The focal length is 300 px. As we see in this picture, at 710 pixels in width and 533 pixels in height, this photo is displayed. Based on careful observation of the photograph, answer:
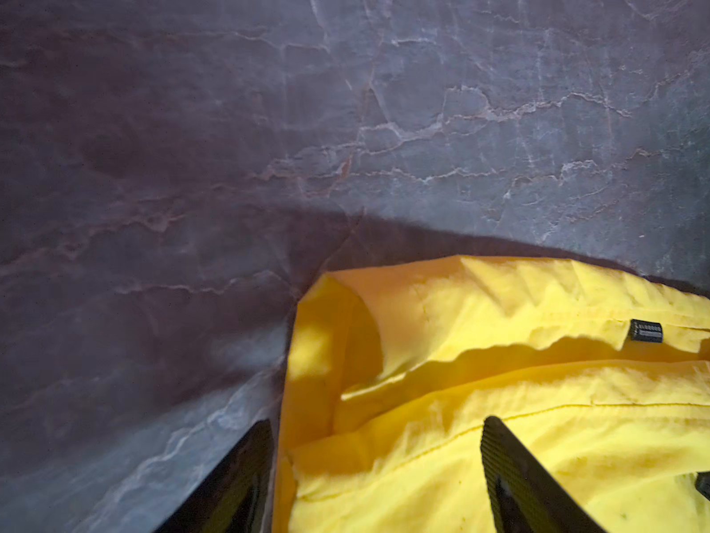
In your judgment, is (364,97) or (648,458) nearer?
(364,97)

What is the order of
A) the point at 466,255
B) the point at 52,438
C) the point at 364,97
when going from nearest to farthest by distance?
the point at 52,438 → the point at 364,97 → the point at 466,255

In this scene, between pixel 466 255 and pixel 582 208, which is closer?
pixel 466 255

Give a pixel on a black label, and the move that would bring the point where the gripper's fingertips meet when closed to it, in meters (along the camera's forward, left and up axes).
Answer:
[645,331], offset (0.101, -0.199, 0.007)

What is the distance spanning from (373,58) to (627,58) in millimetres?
204

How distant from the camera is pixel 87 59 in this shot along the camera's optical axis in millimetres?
98

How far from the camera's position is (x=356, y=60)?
0.419ft

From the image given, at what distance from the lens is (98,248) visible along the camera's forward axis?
0.330ft

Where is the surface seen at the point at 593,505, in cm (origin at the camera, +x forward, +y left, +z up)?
(18.0, -15.2, -14.2)

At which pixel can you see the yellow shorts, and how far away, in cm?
(554, 415), 15.6 cm

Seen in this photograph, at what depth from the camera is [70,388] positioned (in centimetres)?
10.0

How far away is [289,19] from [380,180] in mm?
67

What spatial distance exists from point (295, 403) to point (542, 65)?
21.4cm

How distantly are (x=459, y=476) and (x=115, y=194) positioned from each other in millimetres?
177

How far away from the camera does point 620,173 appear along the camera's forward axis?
0.652ft

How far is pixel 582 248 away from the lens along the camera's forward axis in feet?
0.612

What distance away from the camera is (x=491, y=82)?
0.154 metres

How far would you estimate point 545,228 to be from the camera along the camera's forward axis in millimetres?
173

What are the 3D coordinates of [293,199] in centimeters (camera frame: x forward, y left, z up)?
(12.1, 2.4, 2.5)
